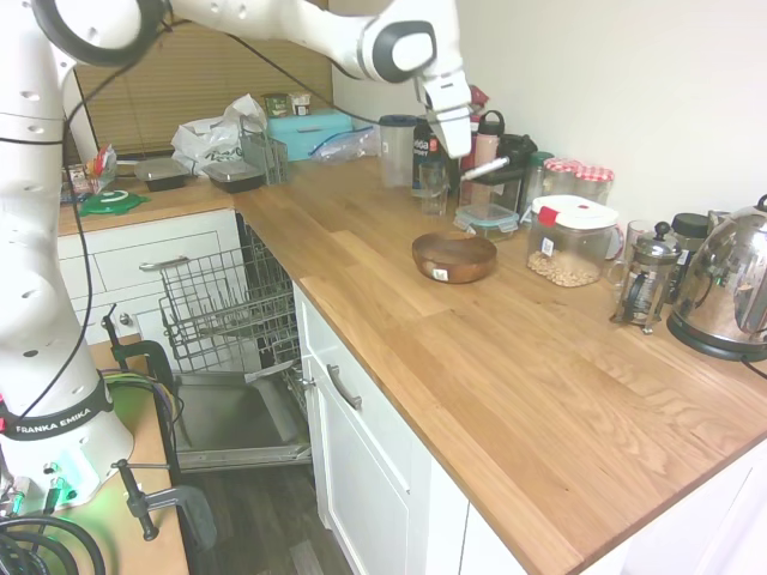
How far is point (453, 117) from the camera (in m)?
0.741
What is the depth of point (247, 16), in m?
0.565
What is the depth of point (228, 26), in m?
0.583
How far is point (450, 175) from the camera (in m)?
0.890
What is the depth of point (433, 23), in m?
0.704
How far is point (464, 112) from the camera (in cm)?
74.0
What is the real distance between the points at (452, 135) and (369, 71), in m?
0.163
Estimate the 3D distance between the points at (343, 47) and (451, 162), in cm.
27.5
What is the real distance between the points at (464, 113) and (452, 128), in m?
0.029
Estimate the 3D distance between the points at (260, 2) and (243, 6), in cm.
2.1
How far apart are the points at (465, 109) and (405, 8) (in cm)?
16.9
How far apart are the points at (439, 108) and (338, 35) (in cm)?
19.7
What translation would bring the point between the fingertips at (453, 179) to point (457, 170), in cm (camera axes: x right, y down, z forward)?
0.4, -1.1, -2.1
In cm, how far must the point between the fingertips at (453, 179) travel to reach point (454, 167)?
3.2
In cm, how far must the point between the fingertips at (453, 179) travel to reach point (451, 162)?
4.4
